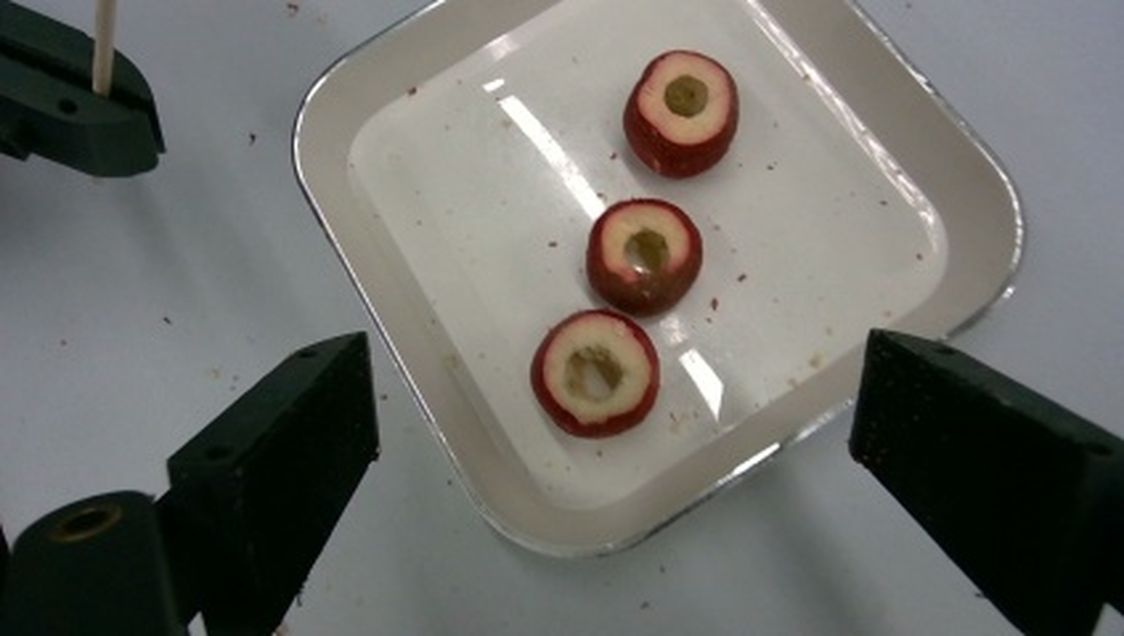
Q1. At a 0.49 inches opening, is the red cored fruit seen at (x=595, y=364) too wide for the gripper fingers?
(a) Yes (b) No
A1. a

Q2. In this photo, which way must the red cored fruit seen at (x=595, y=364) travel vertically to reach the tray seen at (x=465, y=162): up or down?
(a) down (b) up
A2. b

